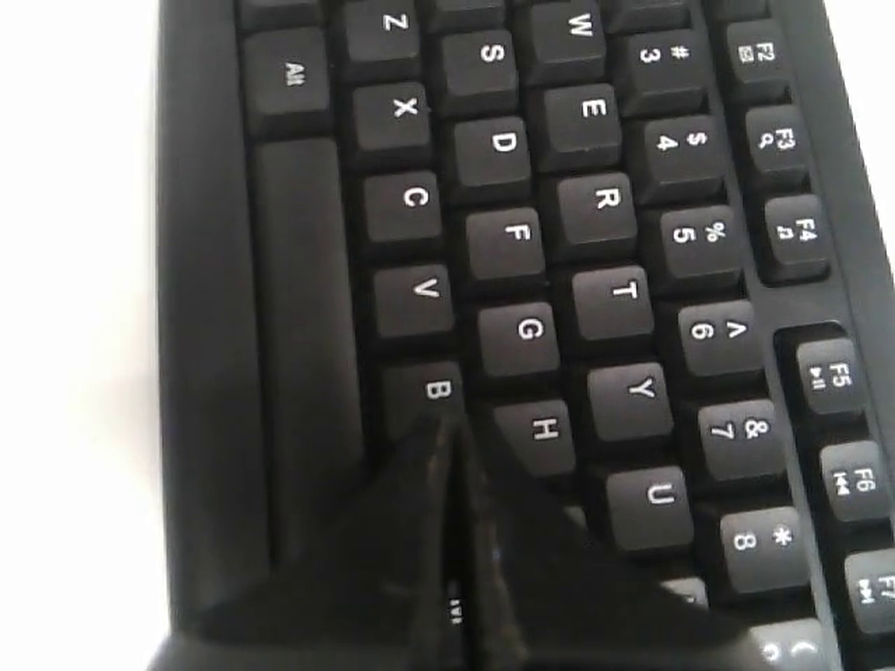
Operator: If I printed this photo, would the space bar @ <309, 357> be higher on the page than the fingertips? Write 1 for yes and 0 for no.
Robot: 1
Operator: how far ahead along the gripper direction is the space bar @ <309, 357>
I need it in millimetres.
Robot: roughly 16 millimetres
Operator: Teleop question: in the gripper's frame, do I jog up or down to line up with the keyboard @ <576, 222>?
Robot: up
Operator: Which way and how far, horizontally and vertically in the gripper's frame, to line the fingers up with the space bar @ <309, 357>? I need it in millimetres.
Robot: 27 millimetres to the left, 20 millimetres up
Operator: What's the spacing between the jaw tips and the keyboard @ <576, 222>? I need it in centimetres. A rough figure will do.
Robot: roughly 6 centimetres
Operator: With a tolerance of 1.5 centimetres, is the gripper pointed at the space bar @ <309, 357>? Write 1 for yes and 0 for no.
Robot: 0
